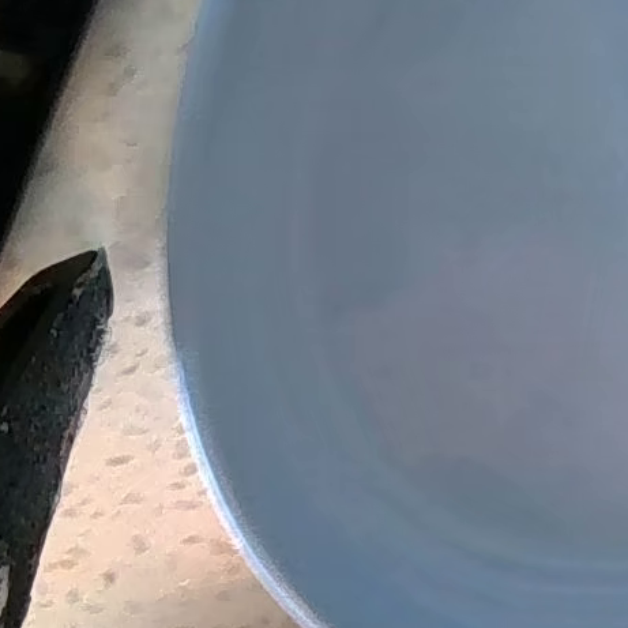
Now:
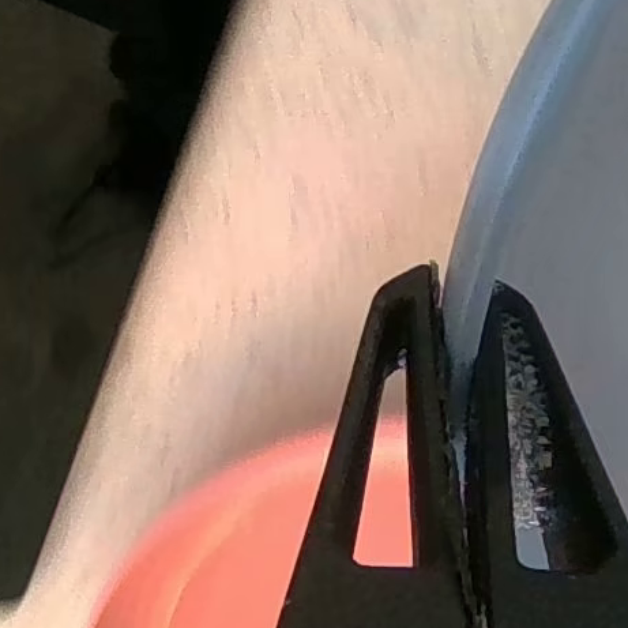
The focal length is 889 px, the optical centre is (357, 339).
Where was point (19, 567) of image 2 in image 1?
out of view
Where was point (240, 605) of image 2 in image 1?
out of view
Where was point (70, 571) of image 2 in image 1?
out of view
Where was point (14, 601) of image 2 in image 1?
out of view
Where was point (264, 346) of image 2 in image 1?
out of view
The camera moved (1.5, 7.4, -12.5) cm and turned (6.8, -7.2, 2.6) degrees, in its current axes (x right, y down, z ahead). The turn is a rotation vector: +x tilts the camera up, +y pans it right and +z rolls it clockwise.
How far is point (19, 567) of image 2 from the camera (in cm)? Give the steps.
Match in image 1: out of view, so can't triangulate
Estimated depth ~ 29.7 cm
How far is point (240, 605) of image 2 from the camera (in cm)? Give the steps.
Match in image 1: out of view, so can't triangulate
Estimated depth ~ 30.1 cm
